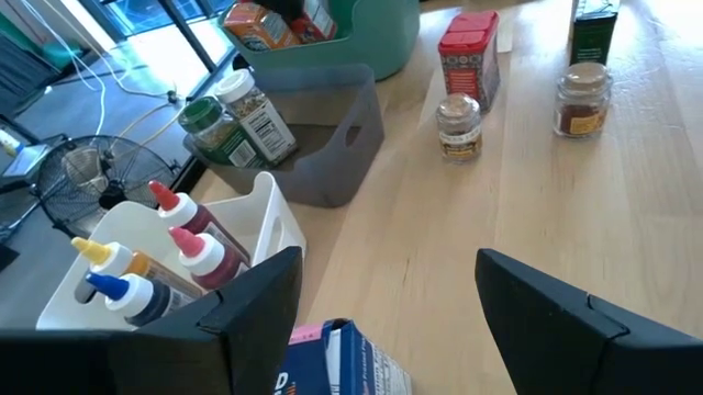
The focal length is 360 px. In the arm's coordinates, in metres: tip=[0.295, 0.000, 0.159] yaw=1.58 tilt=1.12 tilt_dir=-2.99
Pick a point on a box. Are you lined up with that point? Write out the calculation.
Box: pixel (594, 18)
Going straight down, the gripper lands: below the image
Gap right in the image ≈ 0.177 m
Gap up in the image ≈ 0.252 m
Image right, in the arm's axes = (cos(yaw), sin(yaw)) = (cos(1.58), sin(1.58)) = (-0.009, 1.000)
Image up, in the arm's axes = (-sin(yaw), cos(yaw)) = (-1.000, -0.009)
Move = gap right × image right + gap up × image up = 0.177 × (-0.009, 1.000) + 0.252 × (-1.000, -0.009) = (-0.254, 0.175) m
Target = tip + move = (0.295, 0.000) + (-0.254, 0.175) = (0.041, 0.175) m
Distance to move = √((-0.254)² + 0.175²) = 0.308 m
Lined up (within 0.02 m)? 0.308 ≥ 0.02, so no
